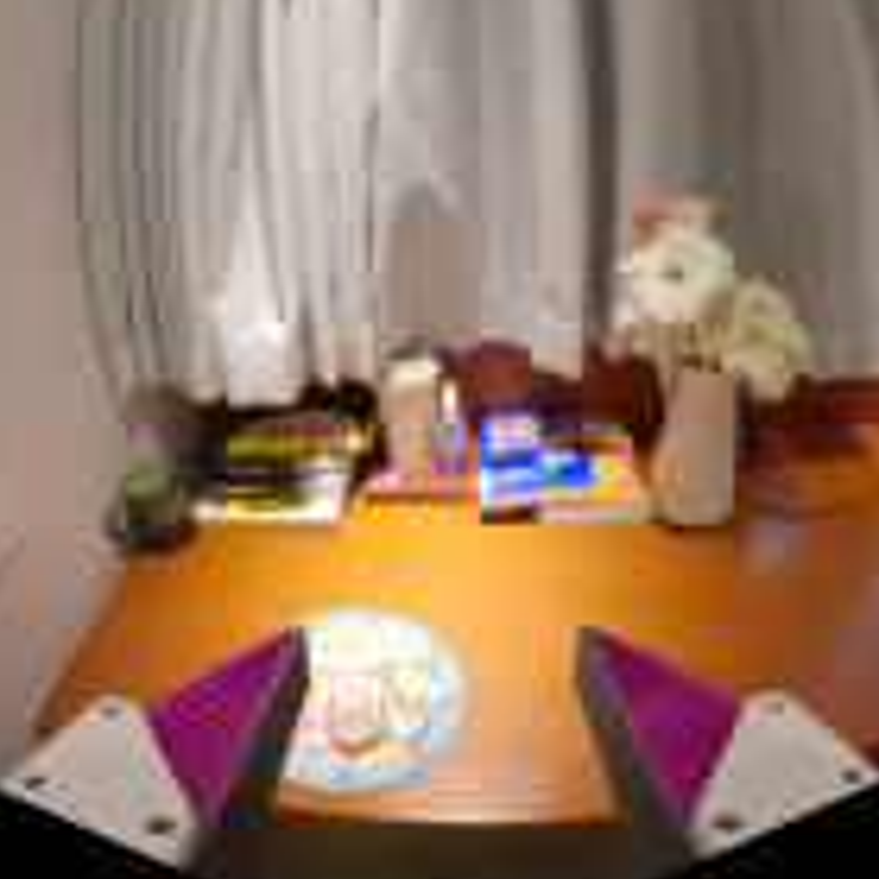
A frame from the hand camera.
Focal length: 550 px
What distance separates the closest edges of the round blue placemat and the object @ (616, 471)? 21.8 cm.
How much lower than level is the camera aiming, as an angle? 31°.
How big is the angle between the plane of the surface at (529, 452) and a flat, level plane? 6°.
